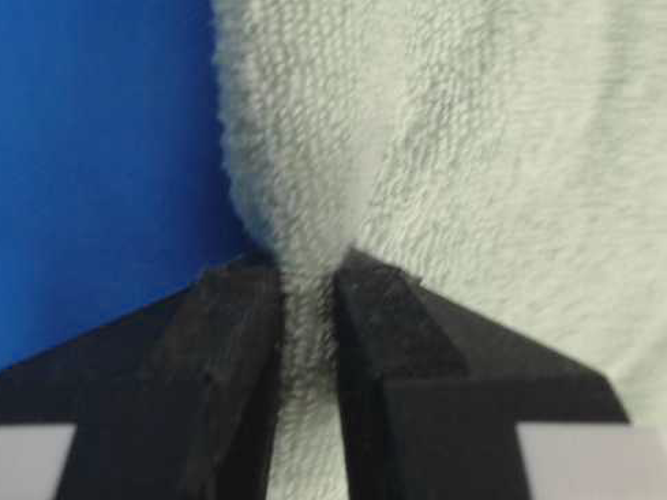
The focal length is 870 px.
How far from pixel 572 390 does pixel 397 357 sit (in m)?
0.020

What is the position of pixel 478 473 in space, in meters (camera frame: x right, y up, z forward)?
(0.014, -0.022, 0.085)

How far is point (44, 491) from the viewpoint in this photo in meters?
0.084

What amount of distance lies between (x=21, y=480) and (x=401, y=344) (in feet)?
0.156

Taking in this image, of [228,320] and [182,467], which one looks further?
[228,320]

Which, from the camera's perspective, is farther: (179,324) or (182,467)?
(179,324)

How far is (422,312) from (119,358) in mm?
41

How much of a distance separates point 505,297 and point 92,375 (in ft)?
0.320

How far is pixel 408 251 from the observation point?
160 millimetres

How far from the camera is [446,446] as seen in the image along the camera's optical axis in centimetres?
8.5

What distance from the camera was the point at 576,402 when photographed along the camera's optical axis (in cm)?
9.2

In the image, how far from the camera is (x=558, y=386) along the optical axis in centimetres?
9.3

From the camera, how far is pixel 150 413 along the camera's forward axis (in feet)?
0.296

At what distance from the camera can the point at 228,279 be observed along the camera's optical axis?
0.419 feet

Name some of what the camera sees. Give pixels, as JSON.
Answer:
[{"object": "terry cloth", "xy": [494, 117]}]

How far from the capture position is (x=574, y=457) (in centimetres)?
8.9

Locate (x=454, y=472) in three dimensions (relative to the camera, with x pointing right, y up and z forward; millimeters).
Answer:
(11, -21, 82)
